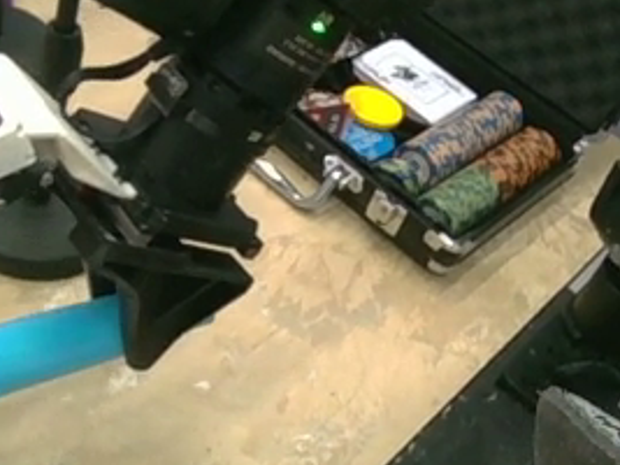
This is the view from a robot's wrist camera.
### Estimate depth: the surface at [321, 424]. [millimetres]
In this image, the depth of the surface at [321, 424] is roughly 599 mm.

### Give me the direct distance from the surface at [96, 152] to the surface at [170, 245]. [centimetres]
The 3D distance between the surface at [96, 152] and the surface at [170, 245] comes to 5.5 cm.

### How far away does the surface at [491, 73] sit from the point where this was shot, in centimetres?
The distance from the camera to the surface at [491, 73] is 87.3 cm.

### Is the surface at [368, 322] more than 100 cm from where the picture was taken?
no

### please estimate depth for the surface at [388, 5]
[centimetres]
The depth of the surface at [388, 5] is 38.4 cm.

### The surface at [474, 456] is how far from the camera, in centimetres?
The surface at [474, 456] appears at a camera distance of 61.1 cm.

